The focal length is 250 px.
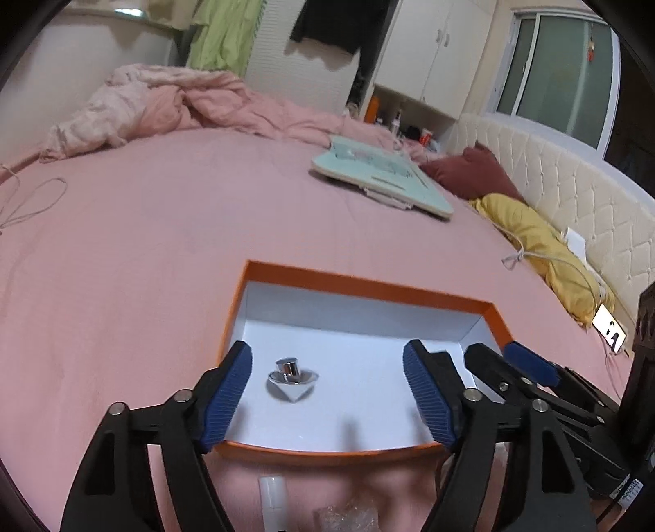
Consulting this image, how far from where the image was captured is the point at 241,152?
0.590m

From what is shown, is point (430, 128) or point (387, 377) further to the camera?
point (430, 128)

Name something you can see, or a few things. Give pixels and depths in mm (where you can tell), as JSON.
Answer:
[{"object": "small shiny metal funnel", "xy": [292, 378], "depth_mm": 162}, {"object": "orange box", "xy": [368, 287], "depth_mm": 202}, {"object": "white tube", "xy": [273, 497]}]

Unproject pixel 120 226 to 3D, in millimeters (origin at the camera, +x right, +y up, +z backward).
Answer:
(-280, 70, -252)

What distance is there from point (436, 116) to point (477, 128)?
1.241 feet

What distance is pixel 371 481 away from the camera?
0.130 metres

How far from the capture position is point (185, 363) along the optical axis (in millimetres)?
162

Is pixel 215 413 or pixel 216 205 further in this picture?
pixel 216 205

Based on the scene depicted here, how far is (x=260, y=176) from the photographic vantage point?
1.582 ft

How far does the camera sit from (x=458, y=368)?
22.8cm

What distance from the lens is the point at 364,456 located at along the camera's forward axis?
10.1 cm

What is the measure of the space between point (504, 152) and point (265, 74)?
139.4cm

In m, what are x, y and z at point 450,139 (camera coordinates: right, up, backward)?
(0.851, 0.956, -1.396)

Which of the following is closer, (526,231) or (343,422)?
(343,422)

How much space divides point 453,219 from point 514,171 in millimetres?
746

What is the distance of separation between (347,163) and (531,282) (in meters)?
0.564

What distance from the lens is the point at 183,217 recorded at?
0.302m

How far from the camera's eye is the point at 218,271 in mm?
247
